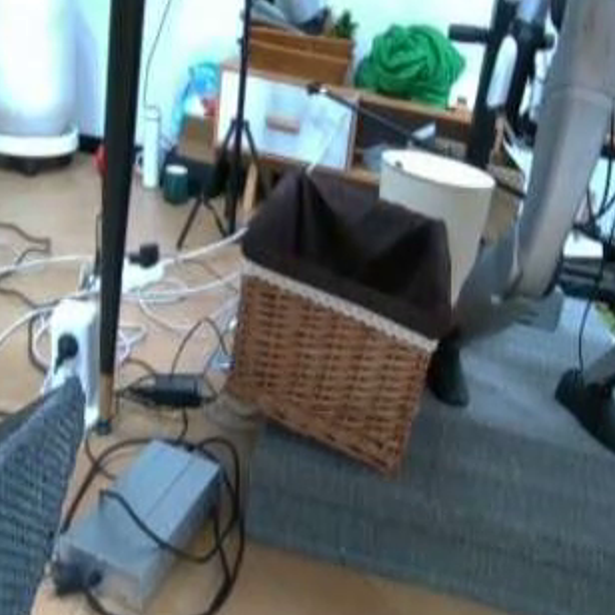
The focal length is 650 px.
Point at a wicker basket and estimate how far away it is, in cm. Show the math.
Location: (336, 372)
Edges: (238, 327), (415, 409)
Size in the image = sqrt((415 - 238)**2 + (409 - 327)**2) = 195 px
Physical size ~ 28.8 cm
Distance = focal length * physical size / size in the image = 650 * 28.8 / 195 = 96.0 cm
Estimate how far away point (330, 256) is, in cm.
131.9
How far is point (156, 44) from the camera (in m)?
2.525
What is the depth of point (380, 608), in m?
0.965
